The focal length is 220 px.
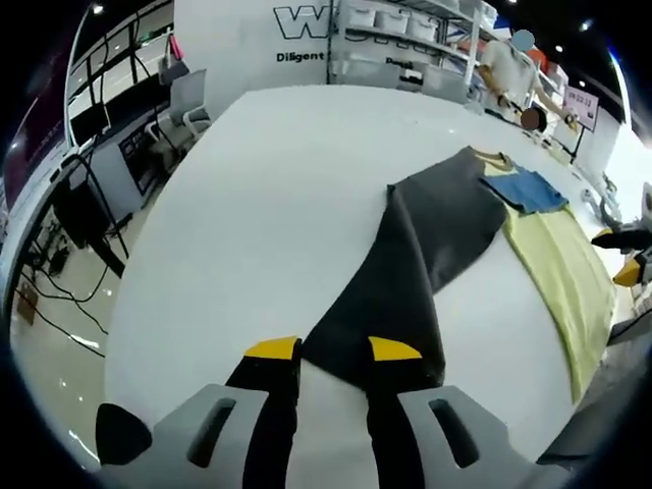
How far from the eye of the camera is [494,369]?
0.105 m

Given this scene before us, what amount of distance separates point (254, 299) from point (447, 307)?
0.143 meters

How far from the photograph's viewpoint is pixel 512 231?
18.7 cm

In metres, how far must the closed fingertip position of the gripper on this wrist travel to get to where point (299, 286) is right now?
0.040

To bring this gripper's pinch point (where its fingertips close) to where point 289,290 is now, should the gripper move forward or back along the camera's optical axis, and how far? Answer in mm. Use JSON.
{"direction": "forward", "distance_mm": 26}

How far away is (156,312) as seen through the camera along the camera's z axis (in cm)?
12.7

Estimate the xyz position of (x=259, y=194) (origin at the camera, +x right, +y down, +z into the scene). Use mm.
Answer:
(-78, -54, 221)

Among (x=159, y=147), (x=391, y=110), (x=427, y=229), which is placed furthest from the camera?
(x=159, y=147)

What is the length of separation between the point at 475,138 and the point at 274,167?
51.5 centimetres

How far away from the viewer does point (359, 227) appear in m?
0.191

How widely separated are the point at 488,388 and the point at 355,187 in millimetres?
229

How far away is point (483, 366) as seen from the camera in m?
0.109

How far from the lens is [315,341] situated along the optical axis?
0.403 ft

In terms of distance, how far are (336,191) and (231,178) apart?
0.135 metres

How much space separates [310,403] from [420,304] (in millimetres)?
95

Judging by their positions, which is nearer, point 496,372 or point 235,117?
point 496,372

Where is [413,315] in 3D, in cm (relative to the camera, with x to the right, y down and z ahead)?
(5.4, 4.7, 12.9)

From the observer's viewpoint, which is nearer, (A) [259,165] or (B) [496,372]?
(B) [496,372]

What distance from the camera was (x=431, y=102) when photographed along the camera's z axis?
0.708 metres

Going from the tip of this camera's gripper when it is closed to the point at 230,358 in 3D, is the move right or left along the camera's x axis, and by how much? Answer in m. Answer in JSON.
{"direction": "left", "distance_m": 0.063}

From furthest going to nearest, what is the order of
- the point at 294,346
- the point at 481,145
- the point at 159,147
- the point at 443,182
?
the point at 159,147
the point at 481,145
the point at 443,182
the point at 294,346

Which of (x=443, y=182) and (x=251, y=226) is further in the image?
(x=443, y=182)

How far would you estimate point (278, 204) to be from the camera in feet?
0.689

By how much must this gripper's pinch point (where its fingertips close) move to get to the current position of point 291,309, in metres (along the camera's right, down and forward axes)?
(-0.024, -0.006, 0.017)

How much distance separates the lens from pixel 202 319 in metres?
0.130

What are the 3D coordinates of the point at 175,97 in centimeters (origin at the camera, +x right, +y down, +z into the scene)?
(-136.8, -128.9, 118.6)

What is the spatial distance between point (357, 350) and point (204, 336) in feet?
0.343
